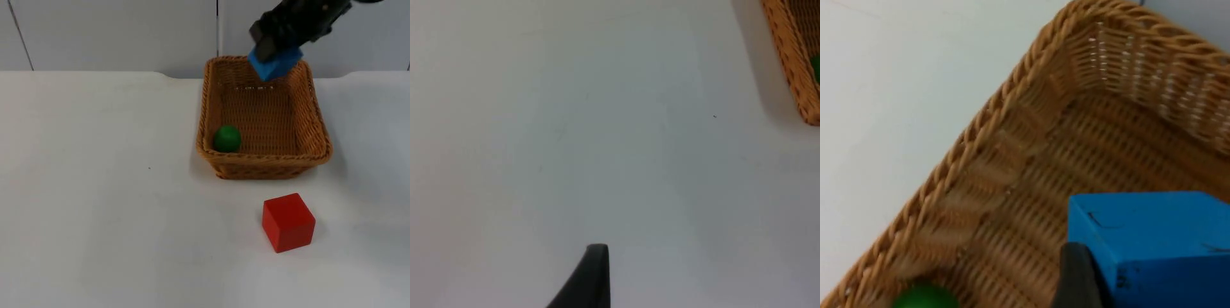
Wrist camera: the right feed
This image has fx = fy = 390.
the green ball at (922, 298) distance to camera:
235 mm.
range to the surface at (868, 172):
285 mm.
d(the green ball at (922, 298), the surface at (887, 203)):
77 mm.
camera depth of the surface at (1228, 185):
259 mm.
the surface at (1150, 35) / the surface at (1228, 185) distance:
112 mm.
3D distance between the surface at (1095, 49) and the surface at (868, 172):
181 mm.
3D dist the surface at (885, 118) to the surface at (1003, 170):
108 mm.
